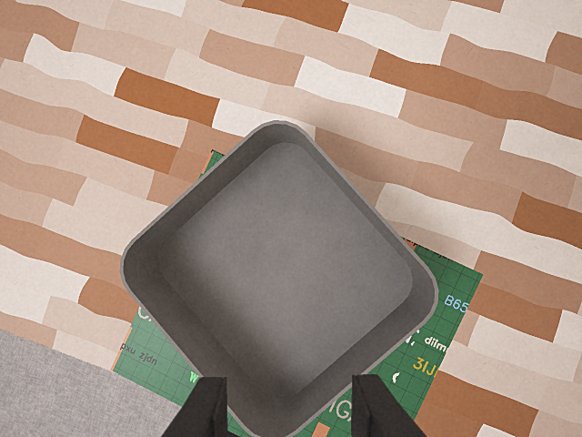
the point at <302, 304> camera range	370 millimeters
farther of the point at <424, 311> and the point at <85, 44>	The point at <85, 44>
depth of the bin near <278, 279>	372 millimeters
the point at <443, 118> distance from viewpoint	367 millimeters
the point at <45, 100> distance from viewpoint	394 millimeters
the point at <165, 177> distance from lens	385 millimeters
